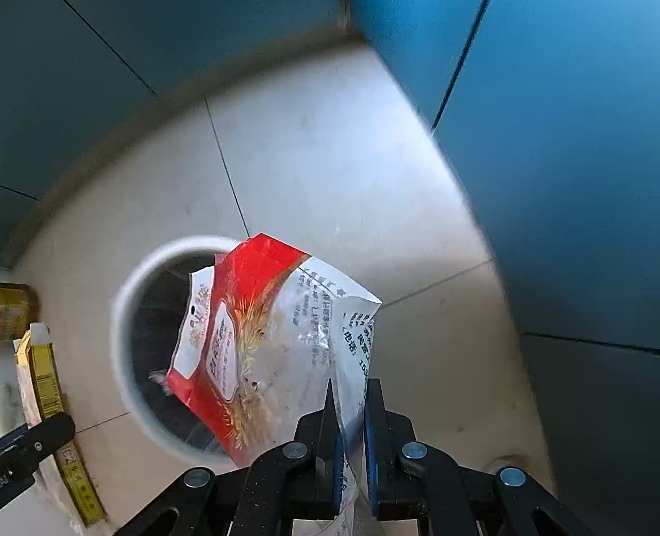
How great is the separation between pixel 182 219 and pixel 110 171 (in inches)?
11.14

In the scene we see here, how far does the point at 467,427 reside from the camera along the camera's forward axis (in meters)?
0.475

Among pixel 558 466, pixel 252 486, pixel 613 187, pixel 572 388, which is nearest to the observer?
pixel 252 486

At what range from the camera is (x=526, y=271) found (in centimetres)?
35.9

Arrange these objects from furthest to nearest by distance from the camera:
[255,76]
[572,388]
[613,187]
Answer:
1. [255,76]
2. [572,388]
3. [613,187]

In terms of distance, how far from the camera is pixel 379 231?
1.732 feet

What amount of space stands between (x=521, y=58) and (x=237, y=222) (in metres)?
0.494

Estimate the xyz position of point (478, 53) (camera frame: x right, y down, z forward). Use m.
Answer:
(0.142, -0.224, 0.246)

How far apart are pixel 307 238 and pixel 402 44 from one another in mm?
356

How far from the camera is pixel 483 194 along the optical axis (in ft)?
1.308

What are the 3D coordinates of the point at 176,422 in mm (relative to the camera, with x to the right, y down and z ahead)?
(-178, 169, 303)

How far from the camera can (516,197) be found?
317 mm

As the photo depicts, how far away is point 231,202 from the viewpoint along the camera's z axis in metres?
0.561

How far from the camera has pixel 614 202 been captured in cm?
16.8

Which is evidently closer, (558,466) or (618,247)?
(618,247)

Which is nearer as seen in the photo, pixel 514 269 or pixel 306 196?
pixel 514 269

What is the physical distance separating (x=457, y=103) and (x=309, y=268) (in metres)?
0.340

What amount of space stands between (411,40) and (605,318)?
0.422m

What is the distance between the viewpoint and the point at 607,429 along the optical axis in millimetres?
234

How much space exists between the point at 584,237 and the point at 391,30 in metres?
0.414

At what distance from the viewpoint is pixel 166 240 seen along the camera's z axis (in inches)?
22.36

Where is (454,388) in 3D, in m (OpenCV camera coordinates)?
(0.210, 0.202, 0.487)
